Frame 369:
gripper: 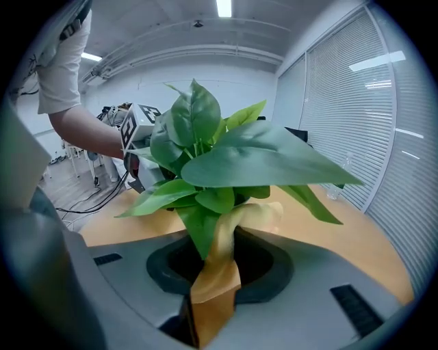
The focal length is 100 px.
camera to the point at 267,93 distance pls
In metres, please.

1.98 m.

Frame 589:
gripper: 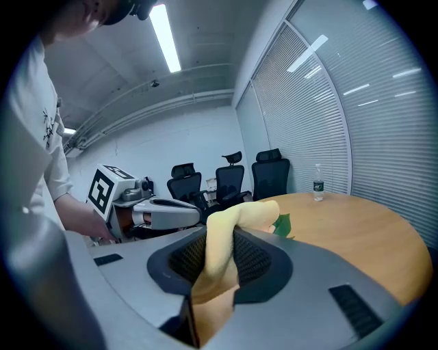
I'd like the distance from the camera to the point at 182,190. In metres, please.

1.40 m.

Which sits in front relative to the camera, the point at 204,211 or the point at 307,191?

The point at 307,191.

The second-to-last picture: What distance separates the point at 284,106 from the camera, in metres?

1.56 m.

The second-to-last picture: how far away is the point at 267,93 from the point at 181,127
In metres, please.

2.90 m.

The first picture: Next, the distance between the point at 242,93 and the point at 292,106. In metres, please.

1.32 m.

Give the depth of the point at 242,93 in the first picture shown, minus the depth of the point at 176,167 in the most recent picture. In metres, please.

0.79 m.

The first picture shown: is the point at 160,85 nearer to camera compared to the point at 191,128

No.

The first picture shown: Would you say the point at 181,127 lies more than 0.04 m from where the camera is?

Yes.

